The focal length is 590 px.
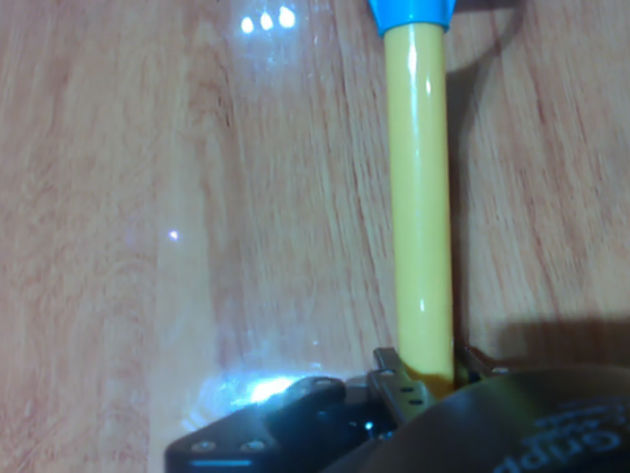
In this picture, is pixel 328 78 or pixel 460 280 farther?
pixel 328 78

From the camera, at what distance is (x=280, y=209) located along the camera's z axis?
0.289 metres

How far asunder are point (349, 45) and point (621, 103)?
0.136 metres

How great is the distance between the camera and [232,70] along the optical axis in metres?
0.312

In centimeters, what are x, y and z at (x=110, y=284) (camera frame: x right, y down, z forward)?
(-9.8, 2.3, 28.9)

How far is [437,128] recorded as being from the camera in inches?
7.09

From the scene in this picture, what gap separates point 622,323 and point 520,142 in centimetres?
9.4

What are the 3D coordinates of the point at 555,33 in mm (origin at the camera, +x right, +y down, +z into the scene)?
(121, -102, 296)

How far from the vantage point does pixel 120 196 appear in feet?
0.985

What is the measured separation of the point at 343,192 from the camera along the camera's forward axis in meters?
0.288

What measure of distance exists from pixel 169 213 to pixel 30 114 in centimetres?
9.7

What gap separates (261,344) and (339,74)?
141 millimetres

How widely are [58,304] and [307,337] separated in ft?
0.400

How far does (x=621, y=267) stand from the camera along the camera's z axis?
0.867 feet

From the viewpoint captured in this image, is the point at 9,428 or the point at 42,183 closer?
the point at 9,428

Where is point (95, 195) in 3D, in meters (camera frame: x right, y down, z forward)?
(-0.110, -0.021, 0.302)

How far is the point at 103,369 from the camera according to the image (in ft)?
0.913

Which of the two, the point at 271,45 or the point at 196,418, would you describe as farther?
the point at 271,45

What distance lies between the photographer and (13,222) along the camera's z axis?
0.303 metres

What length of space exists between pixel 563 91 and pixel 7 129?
0.934 feet

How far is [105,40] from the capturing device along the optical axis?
325 mm

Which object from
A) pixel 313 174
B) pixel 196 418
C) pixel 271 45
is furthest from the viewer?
pixel 271 45

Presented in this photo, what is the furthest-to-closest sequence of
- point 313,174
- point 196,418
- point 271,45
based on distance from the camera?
point 271,45 > point 313,174 > point 196,418
